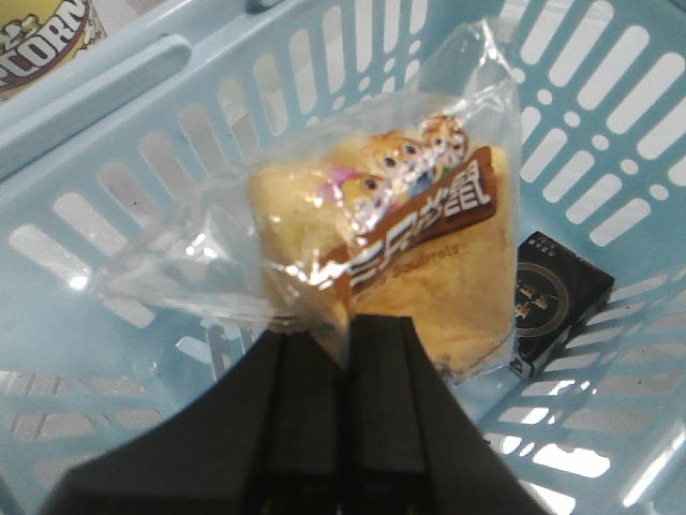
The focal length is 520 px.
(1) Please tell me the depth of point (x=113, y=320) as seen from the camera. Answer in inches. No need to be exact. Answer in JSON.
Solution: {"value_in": 11}
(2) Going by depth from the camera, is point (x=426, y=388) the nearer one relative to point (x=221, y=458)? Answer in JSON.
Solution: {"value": false}
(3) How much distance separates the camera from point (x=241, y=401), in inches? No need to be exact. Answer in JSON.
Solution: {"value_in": 3}
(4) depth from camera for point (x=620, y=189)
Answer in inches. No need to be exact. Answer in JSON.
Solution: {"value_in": 11}
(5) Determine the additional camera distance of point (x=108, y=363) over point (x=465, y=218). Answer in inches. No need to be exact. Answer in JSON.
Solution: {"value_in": 5}
